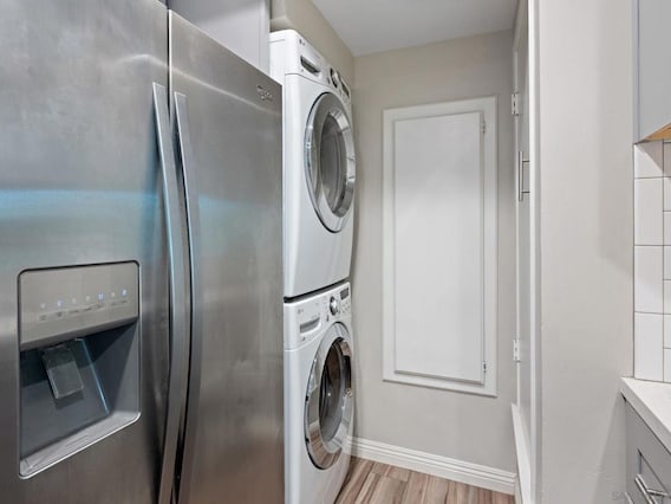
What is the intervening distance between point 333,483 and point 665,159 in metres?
1.69

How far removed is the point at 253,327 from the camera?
1156mm

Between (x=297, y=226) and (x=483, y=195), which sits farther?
(x=483, y=195)

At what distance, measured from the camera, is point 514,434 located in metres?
1.83

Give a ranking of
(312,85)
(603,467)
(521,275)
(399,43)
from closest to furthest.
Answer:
1. (603,467)
2. (312,85)
3. (521,275)
4. (399,43)

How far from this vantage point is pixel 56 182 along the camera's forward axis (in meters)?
0.62

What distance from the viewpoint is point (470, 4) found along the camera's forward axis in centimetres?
176

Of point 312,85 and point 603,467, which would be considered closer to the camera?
point 603,467

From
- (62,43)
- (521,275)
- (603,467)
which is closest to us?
(62,43)

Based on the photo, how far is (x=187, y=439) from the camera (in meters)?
0.88

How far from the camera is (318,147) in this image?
1652 millimetres

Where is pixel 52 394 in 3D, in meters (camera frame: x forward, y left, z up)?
(0.67, 0.50, -0.25)

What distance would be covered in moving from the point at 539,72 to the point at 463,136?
3.22 feet

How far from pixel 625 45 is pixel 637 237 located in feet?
1.65

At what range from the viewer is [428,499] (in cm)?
194

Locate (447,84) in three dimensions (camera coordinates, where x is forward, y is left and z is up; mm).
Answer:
(2111, -595, 893)

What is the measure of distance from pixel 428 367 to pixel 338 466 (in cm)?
71

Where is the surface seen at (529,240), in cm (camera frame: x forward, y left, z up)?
(124, -60, 3)

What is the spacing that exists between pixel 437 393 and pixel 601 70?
66.0 inches

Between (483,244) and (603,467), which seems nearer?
(603,467)

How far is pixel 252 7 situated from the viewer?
1376 millimetres

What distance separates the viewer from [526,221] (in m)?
1.47

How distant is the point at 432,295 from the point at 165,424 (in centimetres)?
161
